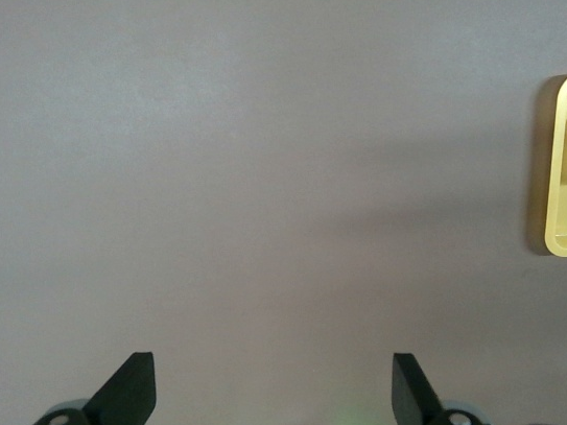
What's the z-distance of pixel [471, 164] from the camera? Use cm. 56.3 cm.
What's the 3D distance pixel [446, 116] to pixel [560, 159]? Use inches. 6.8 in.
